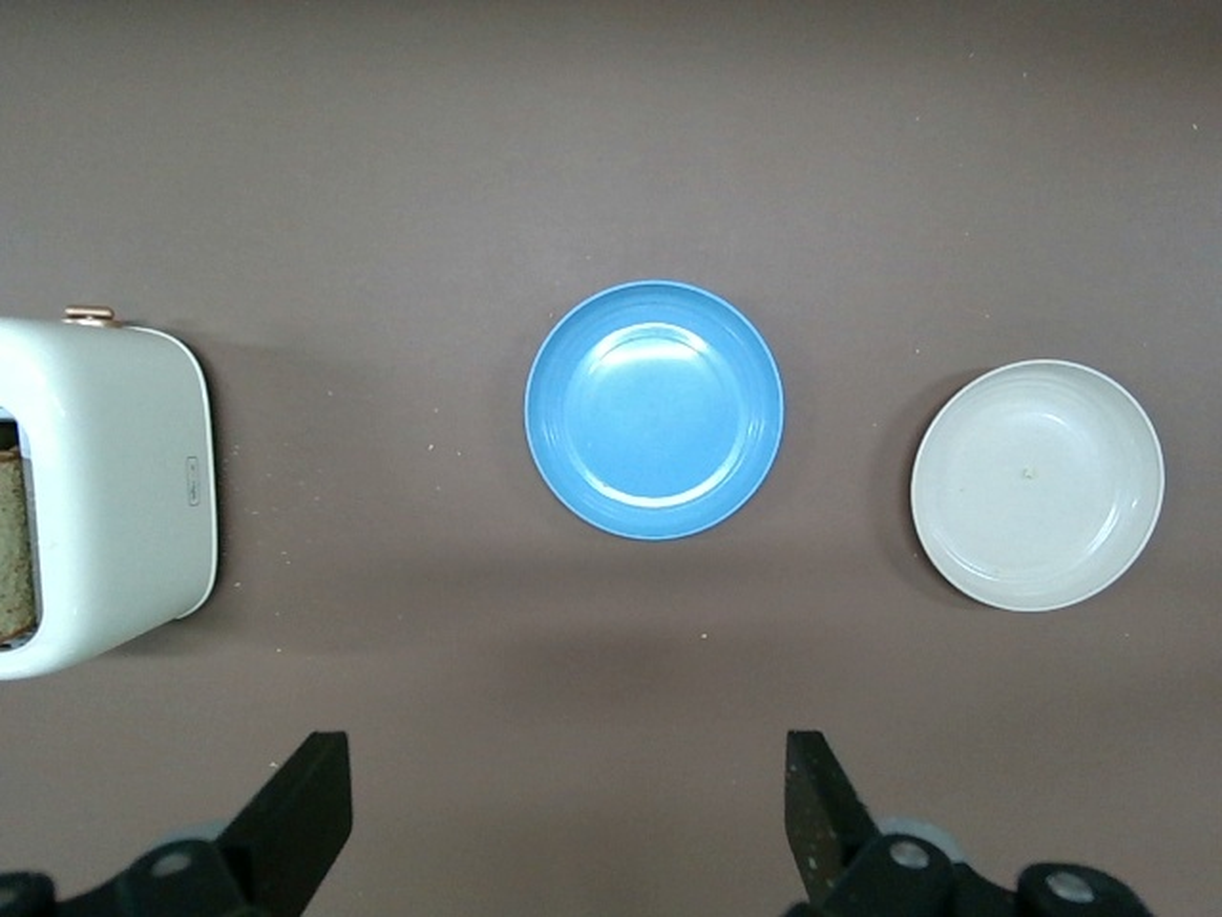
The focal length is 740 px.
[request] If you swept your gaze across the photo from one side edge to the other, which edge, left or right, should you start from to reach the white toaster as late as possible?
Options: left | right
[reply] right
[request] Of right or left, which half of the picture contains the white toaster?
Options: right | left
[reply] left
